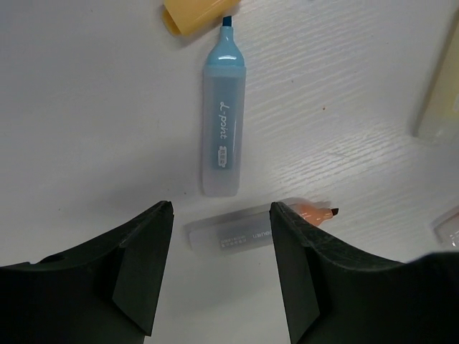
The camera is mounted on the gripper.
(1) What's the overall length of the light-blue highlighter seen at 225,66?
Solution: 10.6 centimetres
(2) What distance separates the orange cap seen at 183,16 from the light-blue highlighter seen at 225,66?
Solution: 3.2 centimetres
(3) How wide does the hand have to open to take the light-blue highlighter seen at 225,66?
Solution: 2.3 centimetres
